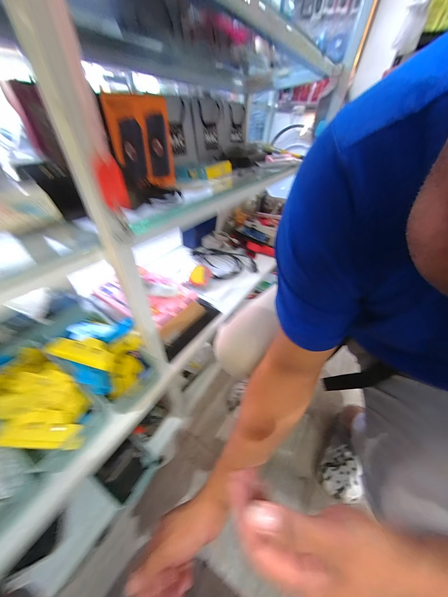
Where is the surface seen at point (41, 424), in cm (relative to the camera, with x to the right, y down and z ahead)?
(-27.2, 18.9, 29.6)

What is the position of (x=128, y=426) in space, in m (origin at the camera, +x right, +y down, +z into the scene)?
(-0.181, 0.244, 0.377)

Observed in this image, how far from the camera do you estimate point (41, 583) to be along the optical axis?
39.7 cm

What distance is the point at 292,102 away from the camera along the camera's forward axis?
193.9cm

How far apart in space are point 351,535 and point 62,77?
41.6 cm

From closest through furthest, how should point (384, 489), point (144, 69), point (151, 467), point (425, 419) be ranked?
point (384, 489) → point (425, 419) → point (144, 69) → point (151, 467)

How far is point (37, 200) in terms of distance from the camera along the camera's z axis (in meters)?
0.28

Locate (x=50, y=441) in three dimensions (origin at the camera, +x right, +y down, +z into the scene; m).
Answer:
(-0.255, 0.211, 0.291)

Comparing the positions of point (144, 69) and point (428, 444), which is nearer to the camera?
point (428, 444)

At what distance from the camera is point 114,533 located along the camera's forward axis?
0.47 m

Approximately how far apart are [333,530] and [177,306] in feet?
1.50

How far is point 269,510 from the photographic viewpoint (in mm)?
176

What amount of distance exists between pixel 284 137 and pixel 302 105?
0.27 meters

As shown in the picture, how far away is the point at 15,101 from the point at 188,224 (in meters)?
0.33

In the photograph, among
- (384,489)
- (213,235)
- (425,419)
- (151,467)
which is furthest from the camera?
(213,235)

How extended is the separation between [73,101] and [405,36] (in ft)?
6.81

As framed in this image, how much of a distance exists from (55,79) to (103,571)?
0.81 meters

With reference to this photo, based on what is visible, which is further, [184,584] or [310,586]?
[184,584]

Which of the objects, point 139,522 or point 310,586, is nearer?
point 310,586

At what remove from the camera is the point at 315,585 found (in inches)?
6.04

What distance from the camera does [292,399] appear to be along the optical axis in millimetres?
302

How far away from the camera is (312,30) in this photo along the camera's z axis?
1.59m

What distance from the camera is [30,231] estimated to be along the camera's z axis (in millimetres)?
292
